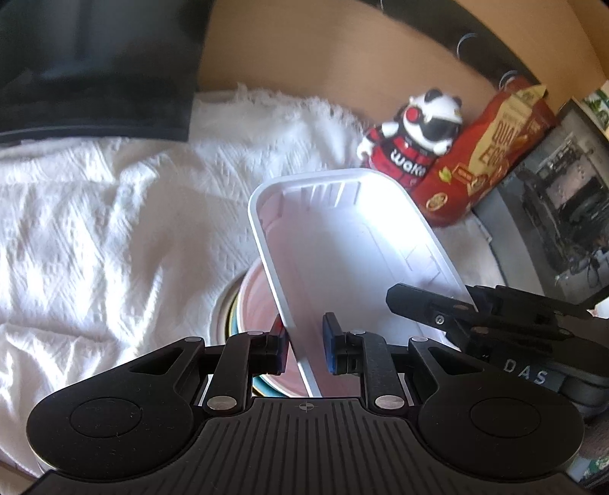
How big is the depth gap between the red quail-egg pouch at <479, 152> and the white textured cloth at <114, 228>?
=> 10.3 centimetres.
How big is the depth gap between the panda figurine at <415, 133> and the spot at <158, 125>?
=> 8.7 centimetres.
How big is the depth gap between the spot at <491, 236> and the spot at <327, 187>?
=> 36.6 centimetres.
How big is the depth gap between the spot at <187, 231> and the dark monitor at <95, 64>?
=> 14.7 centimetres.
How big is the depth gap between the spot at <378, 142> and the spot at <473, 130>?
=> 8.4 centimetres.
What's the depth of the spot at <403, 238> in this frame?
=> 19.1 centimetres.
